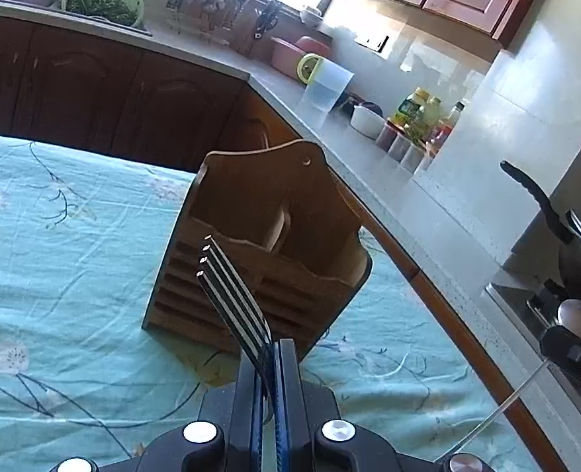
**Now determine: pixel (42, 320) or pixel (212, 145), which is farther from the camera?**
pixel (212, 145)

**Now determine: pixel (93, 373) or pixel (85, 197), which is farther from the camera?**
pixel (85, 197)

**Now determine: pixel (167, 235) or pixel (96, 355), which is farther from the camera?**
pixel (167, 235)

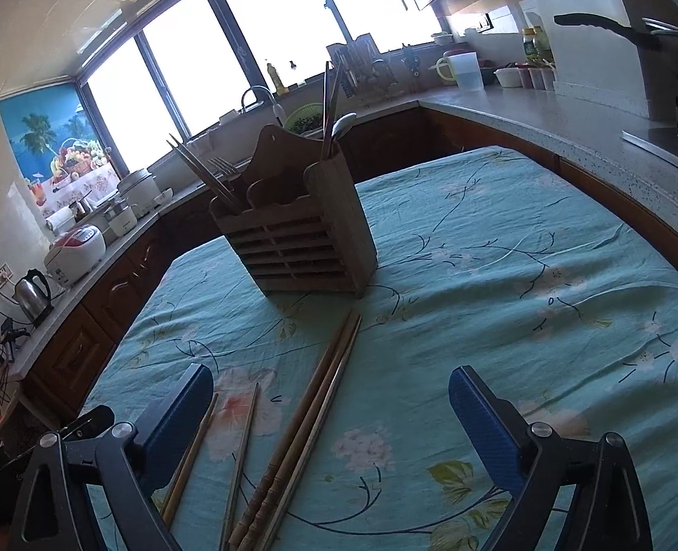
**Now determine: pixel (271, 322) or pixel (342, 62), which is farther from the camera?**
pixel (342, 62)

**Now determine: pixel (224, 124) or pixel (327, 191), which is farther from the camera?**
pixel (224, 124)

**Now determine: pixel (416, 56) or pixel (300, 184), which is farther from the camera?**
pixel (416, 56)

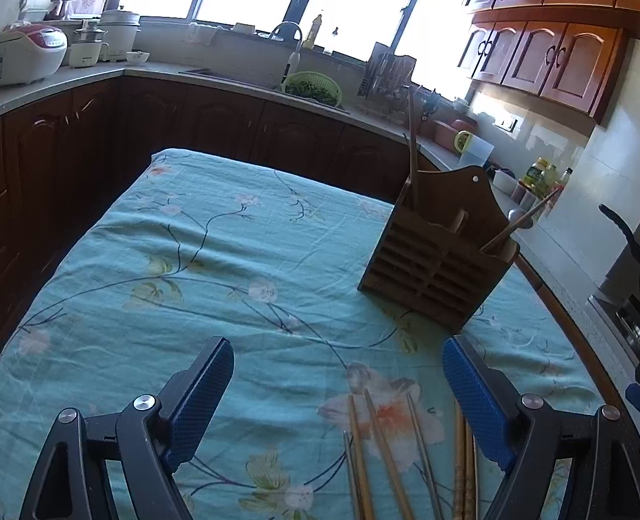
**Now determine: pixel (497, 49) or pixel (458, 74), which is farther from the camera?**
pixel (458, 74)

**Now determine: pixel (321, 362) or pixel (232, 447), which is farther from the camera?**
pixel (321, 362)

